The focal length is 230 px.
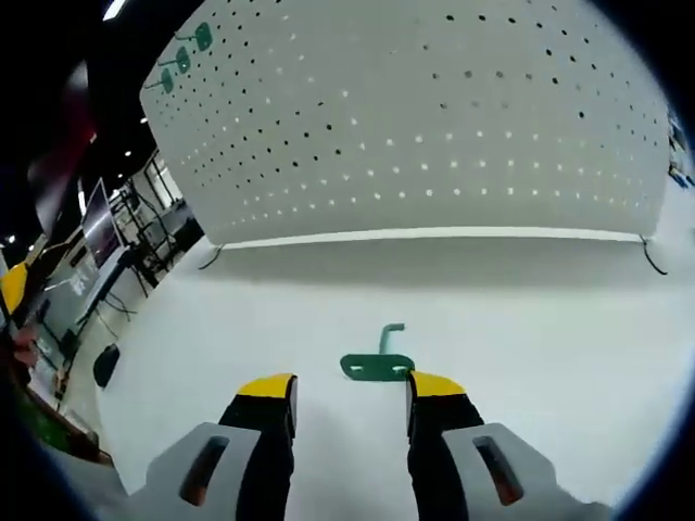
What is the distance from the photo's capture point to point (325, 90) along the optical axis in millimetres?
154

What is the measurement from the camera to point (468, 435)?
0.159 ft

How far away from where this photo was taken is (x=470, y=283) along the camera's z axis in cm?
16.4

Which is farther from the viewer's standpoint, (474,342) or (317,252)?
(317,252)

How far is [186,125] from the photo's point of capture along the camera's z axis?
0.21 metres

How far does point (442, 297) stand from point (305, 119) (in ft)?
0.65

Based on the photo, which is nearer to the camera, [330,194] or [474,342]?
[474,342]

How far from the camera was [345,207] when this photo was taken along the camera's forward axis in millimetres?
239

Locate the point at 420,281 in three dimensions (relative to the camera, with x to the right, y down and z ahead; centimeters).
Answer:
(5.8, 1.1, 18.4)

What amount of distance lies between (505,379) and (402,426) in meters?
0.07

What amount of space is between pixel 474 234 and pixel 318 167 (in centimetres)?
16.9

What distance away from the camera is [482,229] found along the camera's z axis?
0.20m

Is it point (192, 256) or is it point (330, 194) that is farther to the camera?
point (192, 256)

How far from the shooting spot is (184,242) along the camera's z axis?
205.3 cm

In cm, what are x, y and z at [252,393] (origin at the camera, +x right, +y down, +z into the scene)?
(-4.4, 5.5, 8.4)

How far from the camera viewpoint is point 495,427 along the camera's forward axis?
0.05m

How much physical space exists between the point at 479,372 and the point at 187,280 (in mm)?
451
